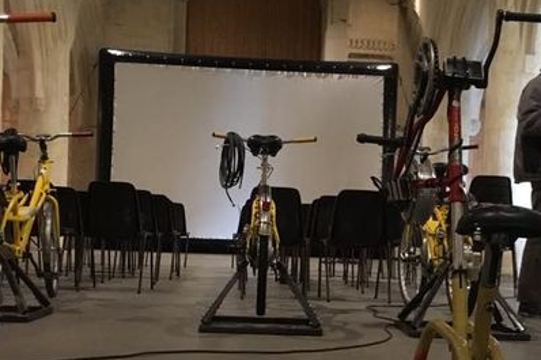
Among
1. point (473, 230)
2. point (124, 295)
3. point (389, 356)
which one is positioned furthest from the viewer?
point (124, 295)

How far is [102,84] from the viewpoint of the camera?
971 centimetres

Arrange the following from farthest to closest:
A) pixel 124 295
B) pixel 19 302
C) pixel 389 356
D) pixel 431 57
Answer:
pixel 124 295
pixel 19 302
pixel 389 356
pixel 431 57

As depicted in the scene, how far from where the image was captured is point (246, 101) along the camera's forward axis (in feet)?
32.7

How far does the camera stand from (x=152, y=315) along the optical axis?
13.9ft

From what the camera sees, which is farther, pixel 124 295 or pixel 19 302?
pixel 124 295

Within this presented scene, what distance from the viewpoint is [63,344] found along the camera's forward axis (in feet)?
10.8

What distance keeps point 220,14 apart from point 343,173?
29.6 feet

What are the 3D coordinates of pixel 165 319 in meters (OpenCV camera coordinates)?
(-0.59, 0.78, 4.08)

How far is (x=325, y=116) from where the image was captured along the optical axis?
392 inches

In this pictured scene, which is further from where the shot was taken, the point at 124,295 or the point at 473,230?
the point at 124,295

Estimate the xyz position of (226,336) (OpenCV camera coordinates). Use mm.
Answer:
(-217, 771, 3596)

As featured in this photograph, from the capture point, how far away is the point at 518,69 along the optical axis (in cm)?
904

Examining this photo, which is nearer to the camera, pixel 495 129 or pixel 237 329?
pixel 237 329

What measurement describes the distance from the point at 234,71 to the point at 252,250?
19.1ft

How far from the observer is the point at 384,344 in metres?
3.50

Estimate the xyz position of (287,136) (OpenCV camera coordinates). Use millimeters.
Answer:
(235, -599, 9996)

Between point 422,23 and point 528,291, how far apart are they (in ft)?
35.4

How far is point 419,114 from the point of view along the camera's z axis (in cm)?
221

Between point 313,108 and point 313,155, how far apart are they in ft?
2.15

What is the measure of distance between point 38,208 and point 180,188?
5204 millimetres

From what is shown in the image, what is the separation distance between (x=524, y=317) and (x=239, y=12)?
578 inches

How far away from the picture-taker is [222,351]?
3.20m
